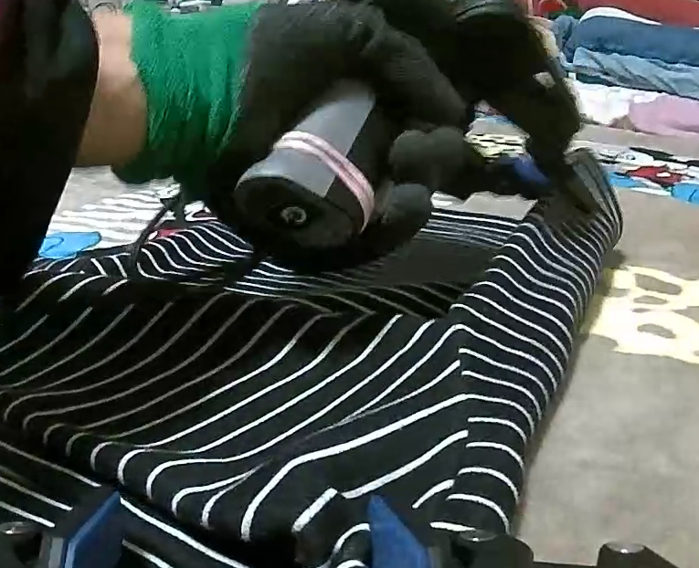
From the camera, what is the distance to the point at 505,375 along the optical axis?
221 mm

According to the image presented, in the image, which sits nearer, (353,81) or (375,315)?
(353,81)

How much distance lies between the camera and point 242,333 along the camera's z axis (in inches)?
9.71

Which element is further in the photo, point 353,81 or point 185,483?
point 353,81

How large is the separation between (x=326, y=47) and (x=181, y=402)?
0.124 metres

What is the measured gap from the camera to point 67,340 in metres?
0.241

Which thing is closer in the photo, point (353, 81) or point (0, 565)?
point (0, 565)

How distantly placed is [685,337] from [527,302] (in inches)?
4.03

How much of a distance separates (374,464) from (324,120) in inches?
4.23

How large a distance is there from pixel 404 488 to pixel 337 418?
0.044 metres

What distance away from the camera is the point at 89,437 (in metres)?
0.179

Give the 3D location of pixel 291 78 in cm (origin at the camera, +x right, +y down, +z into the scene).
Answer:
(-1.7, -6.6, 21.2)

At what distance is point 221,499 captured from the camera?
0.160 m

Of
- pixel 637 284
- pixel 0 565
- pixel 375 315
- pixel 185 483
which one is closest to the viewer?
pixel 0 565

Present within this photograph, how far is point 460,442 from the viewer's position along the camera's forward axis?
185mm

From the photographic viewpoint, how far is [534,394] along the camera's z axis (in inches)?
8.57

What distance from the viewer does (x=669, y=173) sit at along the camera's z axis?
2.346ft

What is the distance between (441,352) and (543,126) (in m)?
0.131

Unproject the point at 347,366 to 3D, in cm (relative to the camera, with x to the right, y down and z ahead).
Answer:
(0.0, 2.7, 22.7)

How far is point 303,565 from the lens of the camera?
14.8 cm

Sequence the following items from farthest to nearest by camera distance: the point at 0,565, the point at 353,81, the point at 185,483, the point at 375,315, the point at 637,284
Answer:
the point at 637,284
the point at 375,315
the point at 353,81
the point at 185,483
the point at 0,565

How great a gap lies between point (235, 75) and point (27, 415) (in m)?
0.125

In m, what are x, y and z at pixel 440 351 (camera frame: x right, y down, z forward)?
(0.032, 0.023, 0.233)
